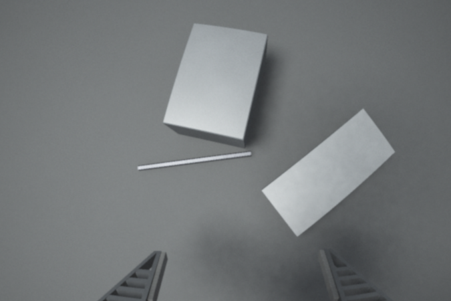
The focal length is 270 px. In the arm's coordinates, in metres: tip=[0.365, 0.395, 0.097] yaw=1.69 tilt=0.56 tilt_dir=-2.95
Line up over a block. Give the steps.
Block: at (328, 172)
Going straight down, the gripper lands at: (246, 234)
Gap right in the image ~ 0.051 m
Gap up in the image ~ 0.040 m
Image right, in the arm's axes = (cos(yaw), sin(yaw)) = (cos(1.69), sin(1.69)) = (-0.119, 0.993)
Image up, in the arm's axes = (-sin(yaw), cos(yaw)) = (-0.993, -0.119)
Move = gap right * image right + gap up * image up = 0.051 * (-0.119, 0.993) + 0.040 * (-0.993, -0.119) = (-0.046, 0.046) m
Target = tip + move = (0.365, 0.395) + (-0.046, 0.046) = (0.319, 0.441) m
Length of the move = sqrt((-0.046)**2 + 0.046**2) = 0.065 m
Lined up to begin with (within 0.02 m)? 0.065 >= 0.02, so no
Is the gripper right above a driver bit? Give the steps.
Driver bit: at (195, 160)
Going straight down, the gripper lands at: (246, 234)
Gap right in the image ~ -0.033 m
Gap up in the image ~ 0.050 m
Image right, in the arm's axes = (cos(yaw), sin(yaw)) = (cos(1.69), sin(1.69)) = (-0.119, 0.993)
Image up, in the arm's axes = (-sin(yaw), cos(yaw)) = (-0.993, -0.119)
Move = gap right * image right + gap up * image up = -0.033 * (-0.119, 0.993) + 0.050 * (-0.993, -0.119) = (-0.046, -0.039) m
Target = tip + move = (0.365, 0.395) + (-0.046, -0.039) = (0.319, 0.356) m
Length of the move = sqrt((-0.046)**2 + (-0.039)**2) = 0.060 m
Lined up (within 0.02 m)? 0.060 >= 0.02, so no
